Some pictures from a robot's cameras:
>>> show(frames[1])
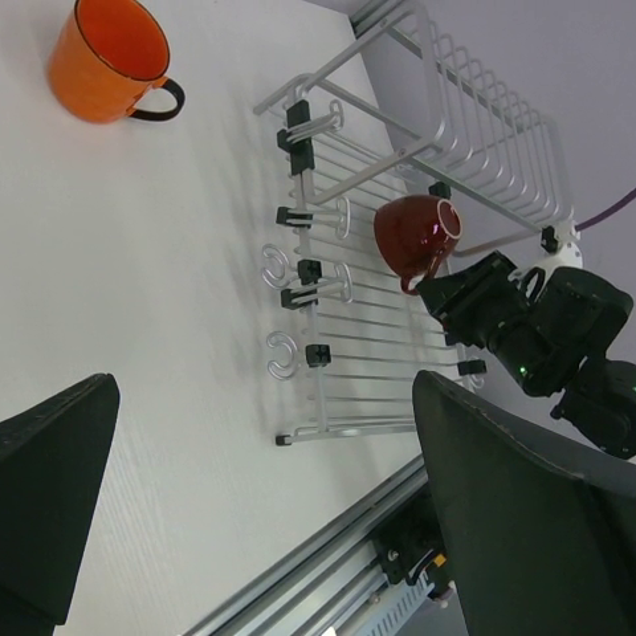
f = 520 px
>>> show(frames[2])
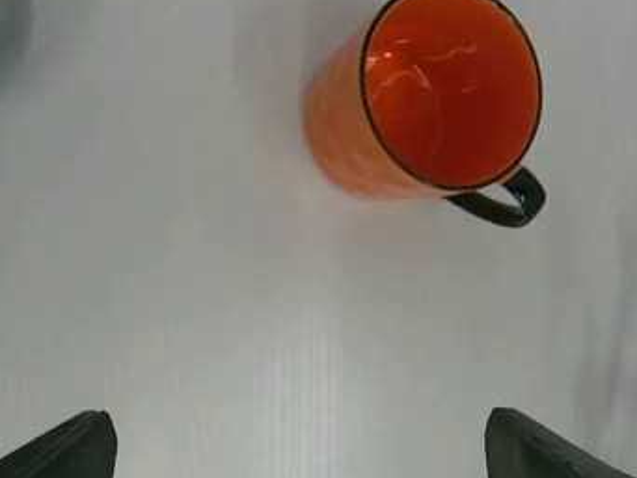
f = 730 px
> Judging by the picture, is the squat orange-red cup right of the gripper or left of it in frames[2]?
right
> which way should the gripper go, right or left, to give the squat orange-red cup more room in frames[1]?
right
